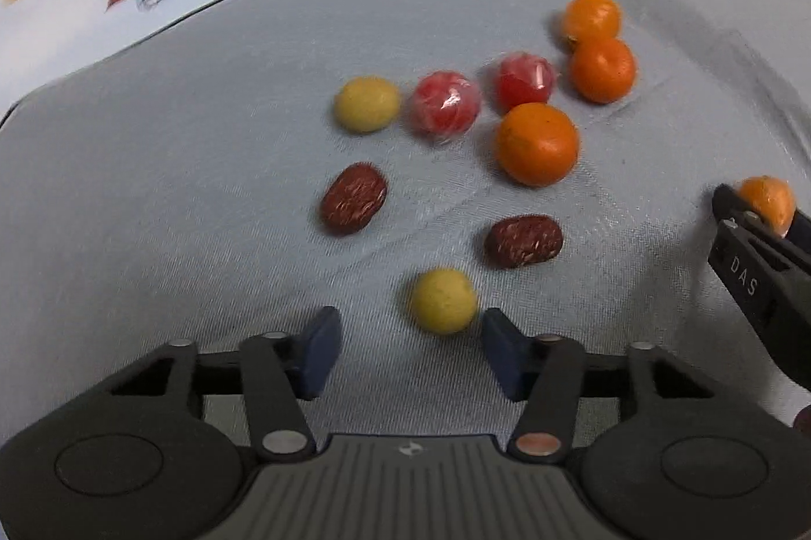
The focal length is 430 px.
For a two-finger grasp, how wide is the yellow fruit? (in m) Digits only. 0.026
